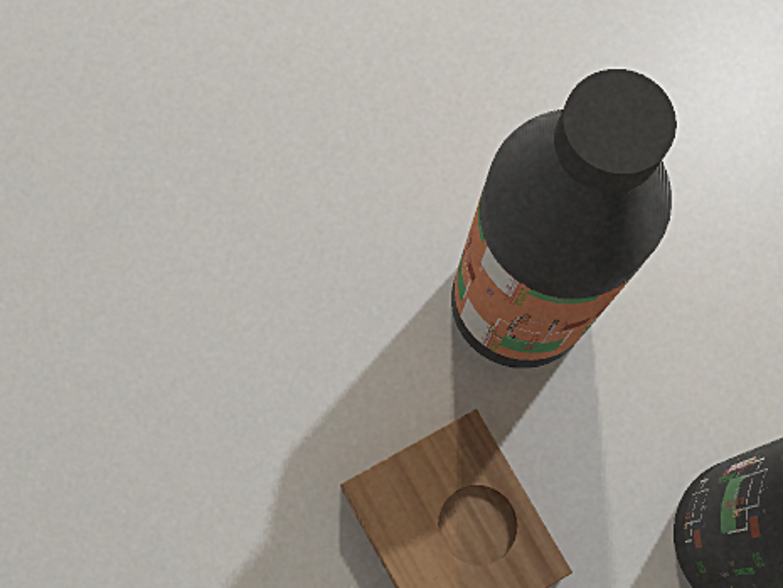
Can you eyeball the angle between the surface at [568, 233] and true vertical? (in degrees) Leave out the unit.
25
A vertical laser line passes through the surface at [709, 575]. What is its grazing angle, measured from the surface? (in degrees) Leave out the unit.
0
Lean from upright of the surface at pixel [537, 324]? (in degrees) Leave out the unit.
0
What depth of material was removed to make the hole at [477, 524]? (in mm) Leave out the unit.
5
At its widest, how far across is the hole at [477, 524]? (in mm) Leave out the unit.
30
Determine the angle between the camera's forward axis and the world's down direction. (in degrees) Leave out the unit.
17
